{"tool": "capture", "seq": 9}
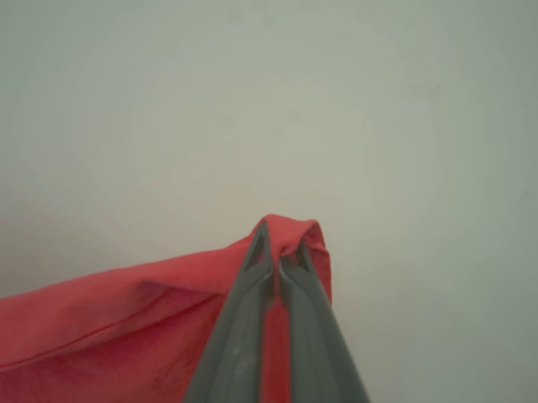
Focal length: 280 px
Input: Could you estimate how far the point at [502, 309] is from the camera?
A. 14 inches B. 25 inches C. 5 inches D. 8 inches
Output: D. 8 inches
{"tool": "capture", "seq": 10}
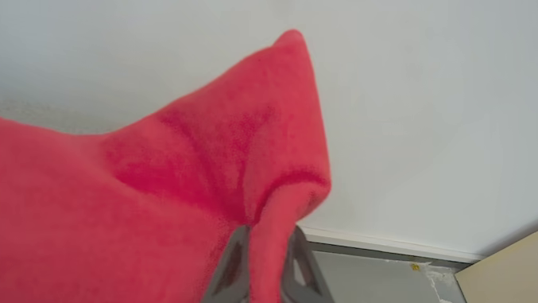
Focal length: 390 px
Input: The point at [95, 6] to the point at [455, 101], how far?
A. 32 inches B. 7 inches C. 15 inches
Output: C. 15 inches
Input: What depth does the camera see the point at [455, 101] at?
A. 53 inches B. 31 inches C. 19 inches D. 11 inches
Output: C. 19 inches
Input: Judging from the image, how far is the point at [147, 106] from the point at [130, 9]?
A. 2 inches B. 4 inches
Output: B. 4 inches
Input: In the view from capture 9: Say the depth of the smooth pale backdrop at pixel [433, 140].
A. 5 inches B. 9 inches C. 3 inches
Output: B. 9 inches
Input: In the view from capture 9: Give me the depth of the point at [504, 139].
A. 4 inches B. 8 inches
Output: B. 8 inches
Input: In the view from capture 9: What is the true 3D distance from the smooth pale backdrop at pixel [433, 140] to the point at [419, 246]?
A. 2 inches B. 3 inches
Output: B. 3 inches
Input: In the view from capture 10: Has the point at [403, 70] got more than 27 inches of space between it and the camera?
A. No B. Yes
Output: A. No
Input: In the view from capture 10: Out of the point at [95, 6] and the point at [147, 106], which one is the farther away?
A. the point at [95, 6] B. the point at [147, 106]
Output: B. the point at [147, 106]
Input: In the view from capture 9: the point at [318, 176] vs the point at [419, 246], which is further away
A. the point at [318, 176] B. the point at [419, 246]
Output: A. the point at [318, 176]
